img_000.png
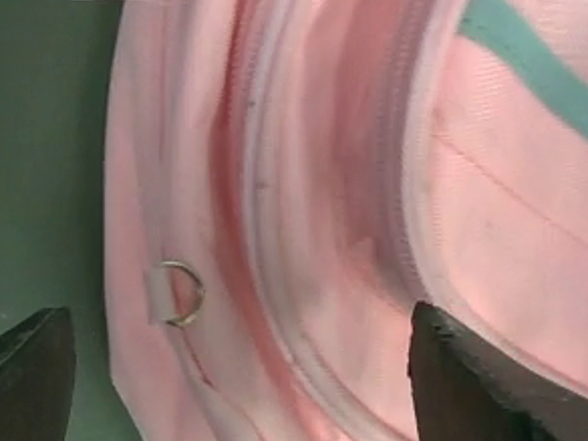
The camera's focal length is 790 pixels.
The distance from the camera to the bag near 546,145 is 0.187m.
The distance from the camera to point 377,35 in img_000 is 0.163m.
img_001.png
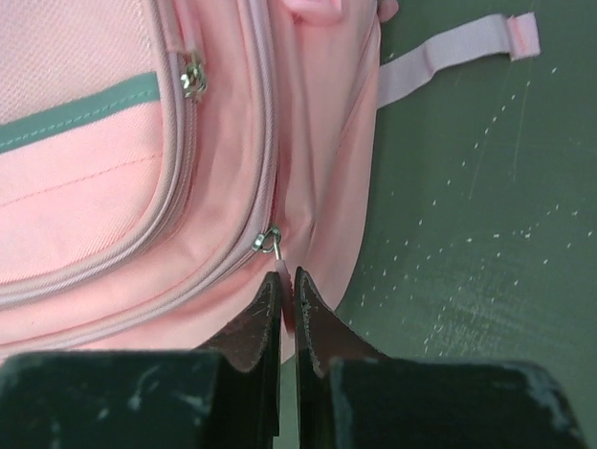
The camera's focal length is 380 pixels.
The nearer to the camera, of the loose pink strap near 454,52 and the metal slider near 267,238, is the metal slider.
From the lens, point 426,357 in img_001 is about 0.235m away.
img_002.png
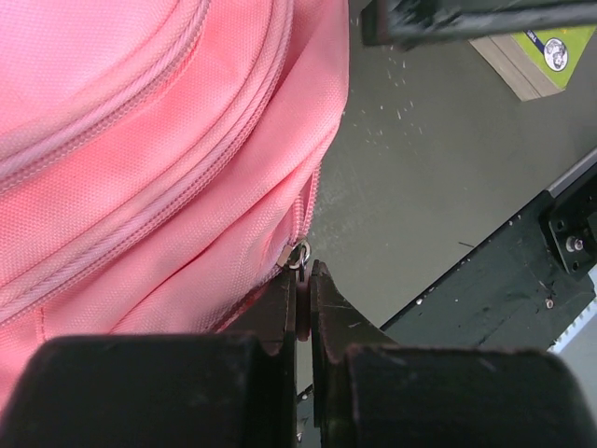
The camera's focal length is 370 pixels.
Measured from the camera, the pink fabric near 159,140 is 0.120m away.
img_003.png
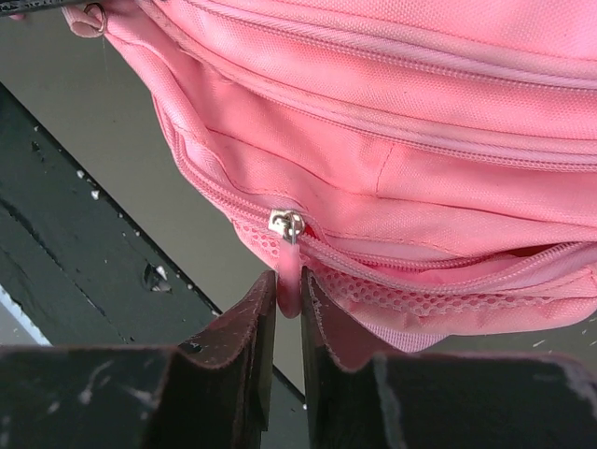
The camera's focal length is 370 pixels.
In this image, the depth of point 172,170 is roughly 0.216m.
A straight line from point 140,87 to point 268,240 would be 0.134m long.
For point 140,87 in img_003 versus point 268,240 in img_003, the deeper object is point 140,87 in img_003.
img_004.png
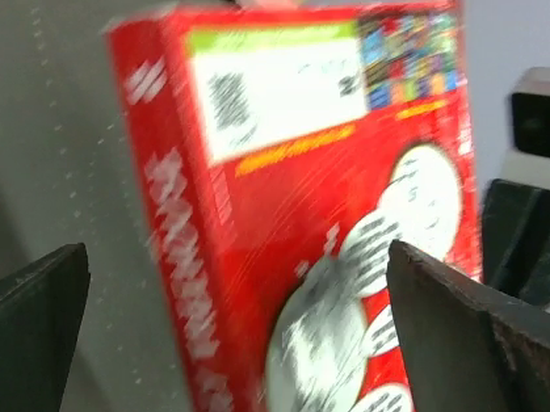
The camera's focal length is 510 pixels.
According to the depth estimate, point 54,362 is 0.119m from the camera.
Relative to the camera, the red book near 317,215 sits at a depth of 0.139m.
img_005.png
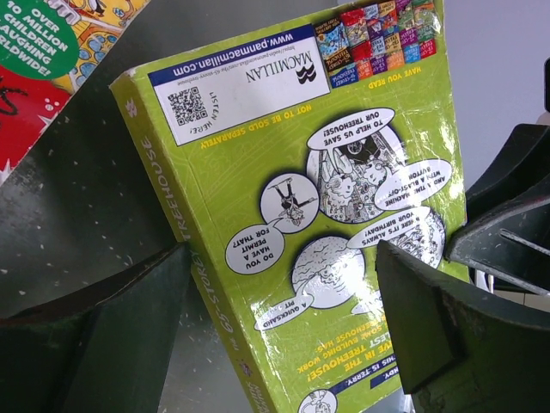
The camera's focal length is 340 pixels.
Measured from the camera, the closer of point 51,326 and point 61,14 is point 51,326.
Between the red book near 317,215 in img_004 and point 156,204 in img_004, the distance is 0.044m.
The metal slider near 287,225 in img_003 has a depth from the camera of 0.132m.
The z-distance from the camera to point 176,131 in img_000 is 0.157m.
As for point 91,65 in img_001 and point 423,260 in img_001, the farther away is point 423,260 in img_001.
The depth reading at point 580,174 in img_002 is 0.310m.
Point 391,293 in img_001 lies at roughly 0.242m from the camera.
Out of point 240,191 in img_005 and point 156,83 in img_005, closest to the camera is point 156,83 in img_005.
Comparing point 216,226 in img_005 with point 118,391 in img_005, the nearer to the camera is point 118,391 in img_005.
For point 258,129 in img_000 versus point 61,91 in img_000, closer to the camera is point 258,129 in img_000.
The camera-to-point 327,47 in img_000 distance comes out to 0.161m.
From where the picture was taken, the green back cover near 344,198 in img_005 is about 0.154m away.
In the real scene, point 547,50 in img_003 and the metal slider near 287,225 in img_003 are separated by 0.096m, point to point.
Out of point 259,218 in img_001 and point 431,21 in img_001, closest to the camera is point 259,218 in img_001.
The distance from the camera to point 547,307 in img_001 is 0.223m.
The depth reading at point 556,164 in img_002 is 0.300m.
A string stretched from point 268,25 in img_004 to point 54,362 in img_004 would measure 0.096m.
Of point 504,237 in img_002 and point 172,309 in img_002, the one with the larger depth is point 504,237 in img_002.
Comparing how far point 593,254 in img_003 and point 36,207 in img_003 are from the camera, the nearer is point 593,254 in img_003.
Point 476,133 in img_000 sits 0.179m from the camera.
